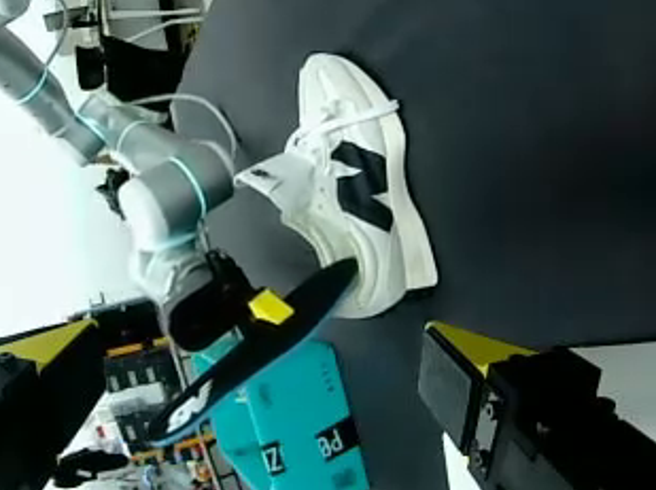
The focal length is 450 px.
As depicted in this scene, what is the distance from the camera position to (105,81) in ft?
6.61

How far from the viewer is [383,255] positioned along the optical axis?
1.424ft

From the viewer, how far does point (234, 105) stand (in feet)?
2.69

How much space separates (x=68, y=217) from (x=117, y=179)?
23.37 inches

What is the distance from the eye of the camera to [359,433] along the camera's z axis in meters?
0.69

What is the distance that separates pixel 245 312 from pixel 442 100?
0.981 feet

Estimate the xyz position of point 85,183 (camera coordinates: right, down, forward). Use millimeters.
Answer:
(-1851, -425, 3067)

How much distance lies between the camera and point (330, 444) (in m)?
0.68

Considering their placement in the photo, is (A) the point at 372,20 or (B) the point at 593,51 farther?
(A) the point at 372,20

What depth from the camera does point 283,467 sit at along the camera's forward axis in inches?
25.08

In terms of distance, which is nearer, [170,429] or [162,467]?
[170,429]

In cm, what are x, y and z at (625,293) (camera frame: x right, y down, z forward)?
(22.2, 4.7, 28.1)

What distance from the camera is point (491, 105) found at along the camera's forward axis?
34.7 centimetres

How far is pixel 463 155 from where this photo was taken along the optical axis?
1.278ft

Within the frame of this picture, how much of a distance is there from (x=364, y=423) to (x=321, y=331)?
168 mm

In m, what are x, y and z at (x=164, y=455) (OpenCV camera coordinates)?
(-1.034, 1.481, 2.684)

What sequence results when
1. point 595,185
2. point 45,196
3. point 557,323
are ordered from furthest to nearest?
1. point 45,196
2. point 557,323
3. point 595,185

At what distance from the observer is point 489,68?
336mm

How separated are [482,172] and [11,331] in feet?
11.37

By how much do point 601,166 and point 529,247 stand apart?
97 mm

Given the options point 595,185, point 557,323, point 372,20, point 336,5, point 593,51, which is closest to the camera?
point 593,51

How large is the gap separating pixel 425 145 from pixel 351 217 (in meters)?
0.10

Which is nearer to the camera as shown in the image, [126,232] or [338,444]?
[338,444]
